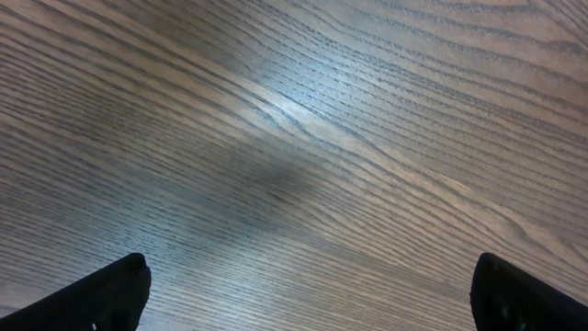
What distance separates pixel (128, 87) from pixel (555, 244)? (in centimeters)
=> 33.2 cm
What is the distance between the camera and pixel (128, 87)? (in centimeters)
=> 15.5 cm
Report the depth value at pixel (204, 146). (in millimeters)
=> 170 mm
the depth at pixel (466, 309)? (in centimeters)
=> 24.2 cm
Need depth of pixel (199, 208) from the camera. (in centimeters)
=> 17.8 cm
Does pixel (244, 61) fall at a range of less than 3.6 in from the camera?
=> Nope
